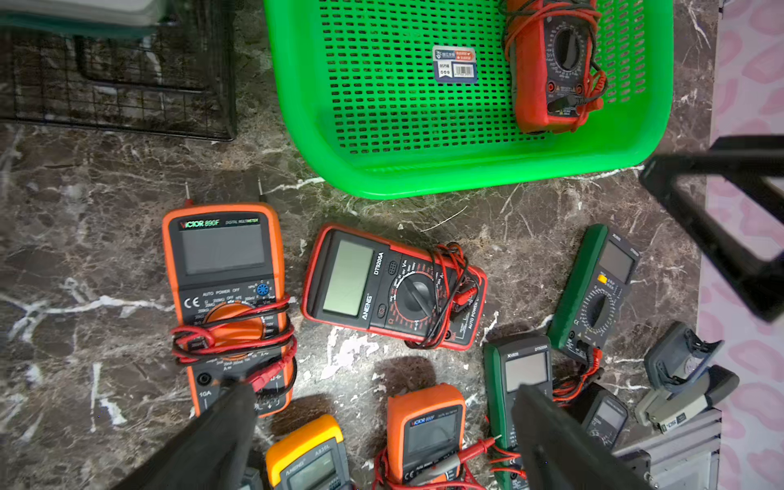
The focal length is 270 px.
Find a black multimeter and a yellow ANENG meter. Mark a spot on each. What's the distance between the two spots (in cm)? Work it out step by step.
Black multimeter: at (518, 361), depth ~ 32.7 cm
Yellow ANENG meter: at (306, 460), depth ~ 24.4 cm
Difference in the image plane ~ 23.5 cm
Depth difference = 32.7 - 24.4 = 8.3 cm
Distance = sqrt(difference in the image plane**2 + depth difference**2) = sqrt(23.5**2 + 8.3**2) = 24.9 cm
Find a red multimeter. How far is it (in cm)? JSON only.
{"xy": [377, 288], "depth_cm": 25.8}
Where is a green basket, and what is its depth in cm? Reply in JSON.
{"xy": [396, 135], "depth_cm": 28.3}
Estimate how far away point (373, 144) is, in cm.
27.9
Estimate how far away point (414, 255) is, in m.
0.27
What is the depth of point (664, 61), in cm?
26.2
